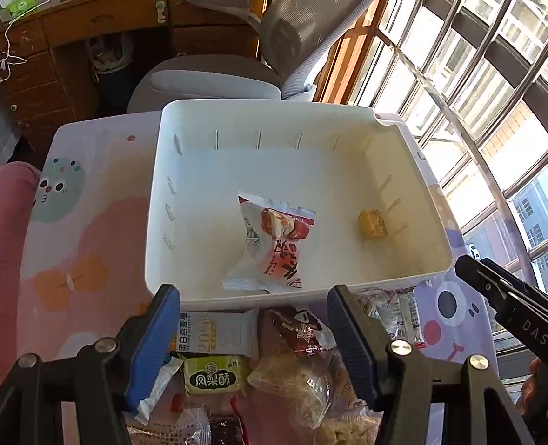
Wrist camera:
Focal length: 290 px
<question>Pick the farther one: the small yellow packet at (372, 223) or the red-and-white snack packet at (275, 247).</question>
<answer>small yellow packet</answer>
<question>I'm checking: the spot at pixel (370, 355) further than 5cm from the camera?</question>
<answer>Yes</answer>
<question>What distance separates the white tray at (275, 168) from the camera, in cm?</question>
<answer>40.3</answer>
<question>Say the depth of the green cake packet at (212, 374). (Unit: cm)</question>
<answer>25.0</answer>
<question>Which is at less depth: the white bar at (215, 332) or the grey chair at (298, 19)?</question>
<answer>white bar</answer>
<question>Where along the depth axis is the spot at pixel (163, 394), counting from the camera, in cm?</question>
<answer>24.3</answer>
